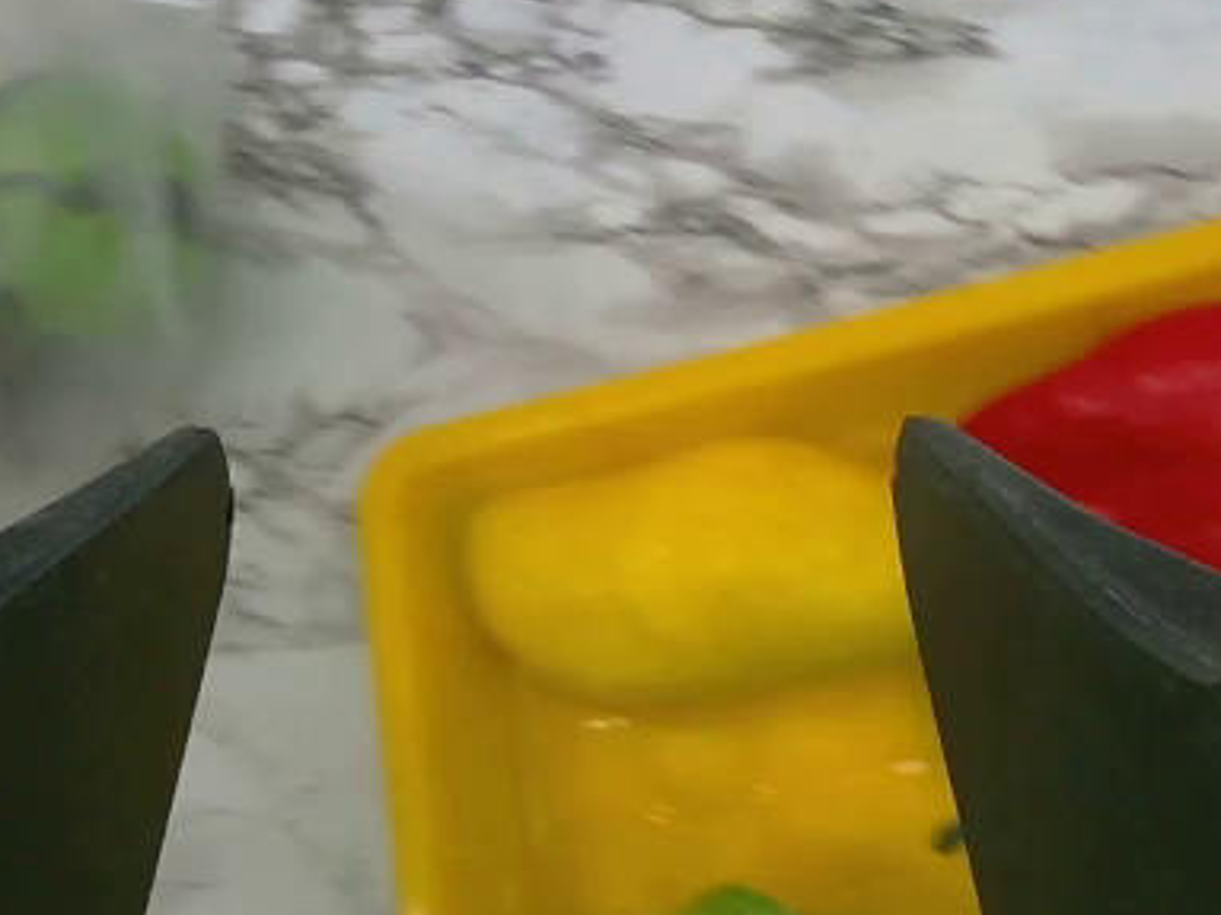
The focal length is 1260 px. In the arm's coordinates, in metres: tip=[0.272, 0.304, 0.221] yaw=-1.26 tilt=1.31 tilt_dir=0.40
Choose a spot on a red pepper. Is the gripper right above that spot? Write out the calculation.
Red pepper: at (1197, 428)
Spot straight below the gripper: (775, 643)
Error right in the picture ≈ 0.094 m
Error up in the picture ≈ 0.036 m
Picture right, in the arm's axes = (cos(yaw), sin(yaw)) = (cos(-1.26), sin(-1.26)) = (0.306, -0.952)
Picture up, in the arm's axes = (-sin(yaw), cos(yaw)) = (0.952, 0.306)
Move = error right · picture right + error up · picture up = 0.094 · (0.306, -0.952) + 0.036 · (0.952, 0.306) = (0.063, -0.078) m
Target = tip + move = (0.272, 0.304) + (0.063, -0.078) = (0.335, 0.226) m
Length of the move = √(0.063² + (-0.078)²) = 0.100 m
Lined up (within 0.02 m)? 0.100 ≥ 0.02, so no
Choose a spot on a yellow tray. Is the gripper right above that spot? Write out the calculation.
Yellow tray: at (843, 380)
Spot straight below the gripper: (775, 643)
Error right in the picture ≈ 0.021 m
Error up in the picture ≈ 0.058 m
Picture right, in the arm's axes = (cos(yaw), sin(yaw)) = (cos(-1.26), sin(-1.26)) = (0.306, -0.952)
Picture up, in the arm's axes = (-sin(yaw), cos(yaw)) = (0.952, 0.306)
Move = error right · picture right + error up · picture up = 0.021 · (0.306, -0.952) + 0.058 · (0.952, 0.306) = (0.062, -0.002) m
Target = tip + move = (0.272, 0.304) + (0.062, -0.002) = (0.334, 0.302) m
Length of the move = √(0.062² + (-0.002)²) = 0.062 m
Lined up (within 0.02 m)? 0.062 ≥ 0.02, so no
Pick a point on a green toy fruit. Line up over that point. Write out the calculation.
Green toy fruit: at (65, 189)
Spot straight below the gripper: (775, 643)
Error right in the picture ≈ -0.182 m
Error up in the picture ≈ 0.124 m
Picture right, in the arm's axes = (cos(yaw), sin(yaw)) = (cos(-1.26), sin(-1.26)) = (0.306, -0.952)
Picture up, in the arm's axes = (-sin(yaw), cos(yaw)) = (0.952, 0.306)
Move = error right · picture right + error up · picture up = -0.182 · (0.306, -0.952) + 0.124 · (0.952, 0.306) = (0.062, 0.211) m
Target = tip + move = (0.272, 0.304) + (0.062, 0.211) = (0.334, 0.515) m
Length of the move = √(0.062² + 0.211²) = 0.220 m
Already lined up (within 0.02 m)? 0.220 ≥ 0.02, so no
